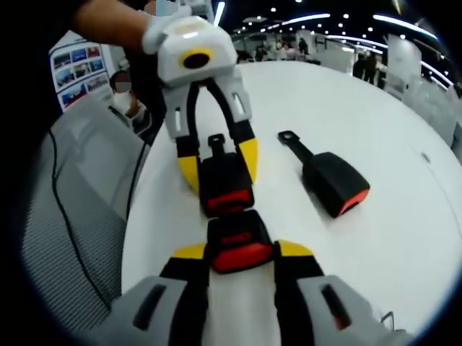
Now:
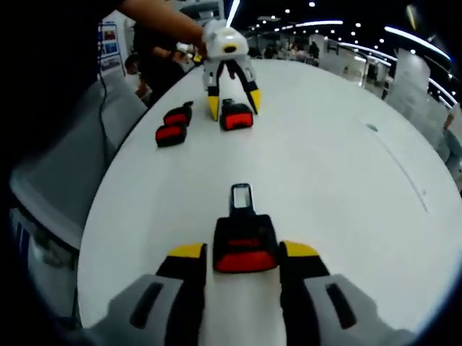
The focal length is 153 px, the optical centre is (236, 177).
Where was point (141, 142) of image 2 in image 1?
[160, 239]
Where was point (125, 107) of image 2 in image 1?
[112, 150]
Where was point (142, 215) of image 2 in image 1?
out of view
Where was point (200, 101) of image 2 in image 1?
hidden
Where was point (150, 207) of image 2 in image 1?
out of view
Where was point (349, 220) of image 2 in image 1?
out of view
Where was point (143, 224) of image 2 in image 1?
out of view
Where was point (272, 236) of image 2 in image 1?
on the gripper
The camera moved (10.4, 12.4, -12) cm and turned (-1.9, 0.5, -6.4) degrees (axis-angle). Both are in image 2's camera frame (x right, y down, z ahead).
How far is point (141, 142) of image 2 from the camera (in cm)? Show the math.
In image 1: (160, 239)
Lens distortion: too large to triangulate
Estimated depth ≈ 26.2 cm
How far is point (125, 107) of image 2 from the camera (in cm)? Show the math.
In image 1: (112, 150)
Lens distortion: too large to triangulate
Estimated depth ≈ 32.0 cm
